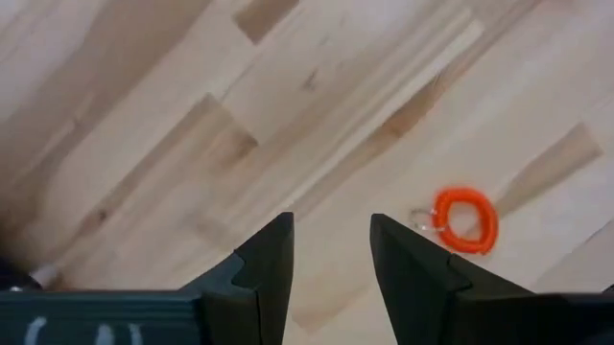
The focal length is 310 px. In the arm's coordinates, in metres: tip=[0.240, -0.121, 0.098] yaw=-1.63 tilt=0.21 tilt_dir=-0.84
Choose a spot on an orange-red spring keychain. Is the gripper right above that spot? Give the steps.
Orange-red spring keychain: pixel (451, 195)
Spot straight below the gripper: (302, 173)
Gap right in the picture ≈ 0.108 m
Gap up in the picture ≈ -0.020 m
Picture right, in the arm's axes = (cos(yaw), sin(yaw)) = (cos(-1.63), sin(-1.63)) = (-0.059, -0.998)
Picture up, in the arm's axes = (-sin(yaw), cos(yaw)) = (0.998, -0.059)
Move = gap right × picture right + gap up × picture up = 0.108 × (-0.059, -0.998) + (-0.020) × (0.998, -0.059) = (-0.026, -0.107) m
New position = tip + move = (0.240, -0.121) + (-0.026, -0.107) = (0.214, -0.228) m
Distance to move = √((-0.026)² + (-0.107)²) = 0.110 m
Lined up (within 0.02 m)? 0.110 ≥ 0.02, so no
